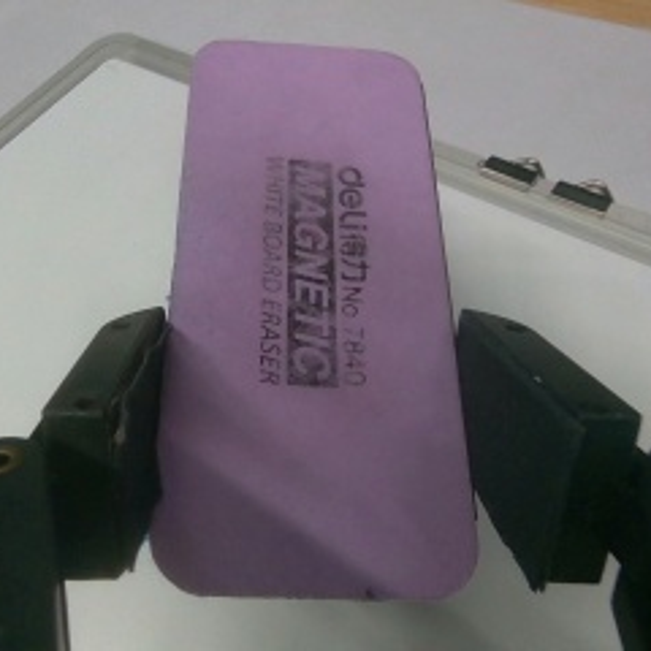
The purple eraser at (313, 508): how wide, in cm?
The purple eraser at (313, 508): about 4.6 cm.
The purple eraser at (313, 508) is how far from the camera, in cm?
8.5 cm.
